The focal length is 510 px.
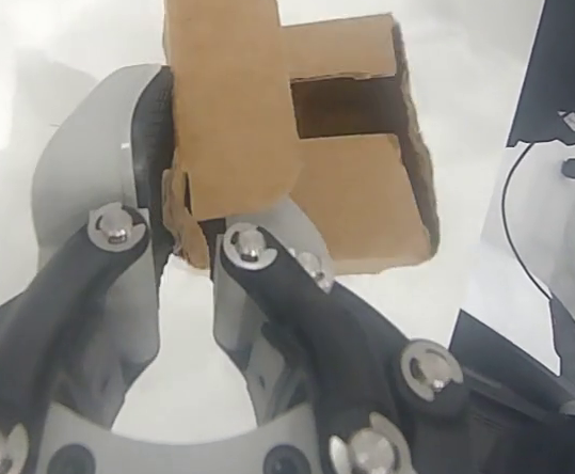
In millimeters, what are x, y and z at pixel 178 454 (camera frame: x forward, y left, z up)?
(67, 13, -26)

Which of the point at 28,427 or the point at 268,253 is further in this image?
the point at 268,253

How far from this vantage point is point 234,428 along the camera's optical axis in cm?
27.9

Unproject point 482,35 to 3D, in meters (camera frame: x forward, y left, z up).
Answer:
(0.380, -0.144, 0.146)

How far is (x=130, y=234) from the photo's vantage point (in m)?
0.093

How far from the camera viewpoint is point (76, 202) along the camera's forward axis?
103 millimetres

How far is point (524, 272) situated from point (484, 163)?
115.0 centimetres

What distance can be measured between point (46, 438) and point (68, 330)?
17 millimetres

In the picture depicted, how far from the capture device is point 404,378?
8.4 cm

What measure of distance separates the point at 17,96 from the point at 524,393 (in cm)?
90.8

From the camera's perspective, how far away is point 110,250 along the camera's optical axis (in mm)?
91

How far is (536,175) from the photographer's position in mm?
1574

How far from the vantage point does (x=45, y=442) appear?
65 mm

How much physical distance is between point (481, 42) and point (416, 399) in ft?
1.189

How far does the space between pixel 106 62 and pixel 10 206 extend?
0.081 meters

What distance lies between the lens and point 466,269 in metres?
0.375

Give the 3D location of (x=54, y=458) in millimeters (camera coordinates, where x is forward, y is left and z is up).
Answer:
(64, 28, -27)

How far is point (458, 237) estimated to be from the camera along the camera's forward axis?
14.56 inches

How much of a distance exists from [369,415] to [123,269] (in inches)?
1.72
